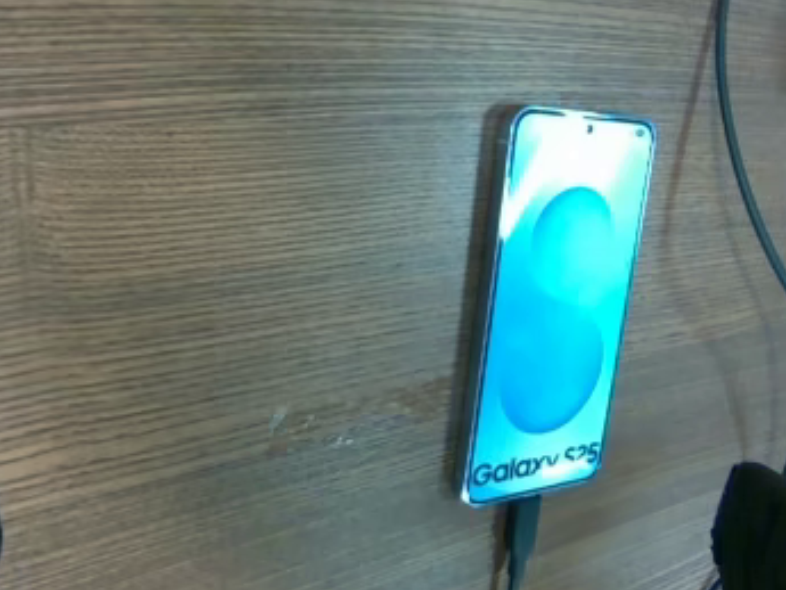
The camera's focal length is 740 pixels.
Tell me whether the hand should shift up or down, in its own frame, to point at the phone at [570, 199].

down

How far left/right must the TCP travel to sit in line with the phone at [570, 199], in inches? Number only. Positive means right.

2.9

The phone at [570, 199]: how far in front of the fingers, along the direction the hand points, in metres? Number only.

0.173

